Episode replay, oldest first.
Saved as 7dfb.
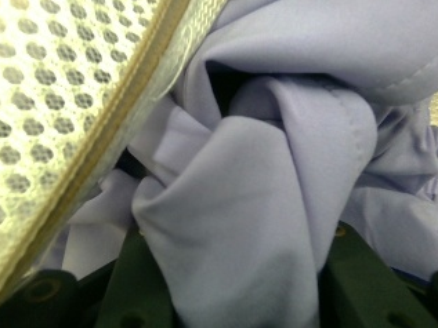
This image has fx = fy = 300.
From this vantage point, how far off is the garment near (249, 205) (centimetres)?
6.0 cm.
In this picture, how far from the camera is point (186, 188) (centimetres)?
6.0 cm.
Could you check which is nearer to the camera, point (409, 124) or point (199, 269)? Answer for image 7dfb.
Point (199, 269).
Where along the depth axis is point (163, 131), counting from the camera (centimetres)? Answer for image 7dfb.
7.1 cm.
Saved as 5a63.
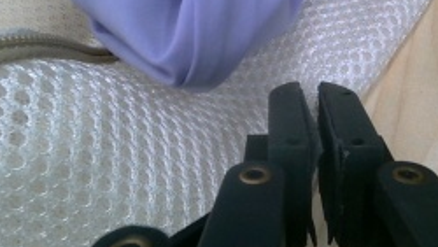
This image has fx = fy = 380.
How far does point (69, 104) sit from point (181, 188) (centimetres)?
3.4 cm.
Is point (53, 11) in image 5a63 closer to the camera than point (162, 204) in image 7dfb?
No.
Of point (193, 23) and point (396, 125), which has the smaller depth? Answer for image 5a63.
Point (193, 23).
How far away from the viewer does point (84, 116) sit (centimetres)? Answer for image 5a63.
9.9 cm.
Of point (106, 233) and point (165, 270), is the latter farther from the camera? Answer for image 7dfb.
No.
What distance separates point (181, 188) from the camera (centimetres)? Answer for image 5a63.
9.7 cm.
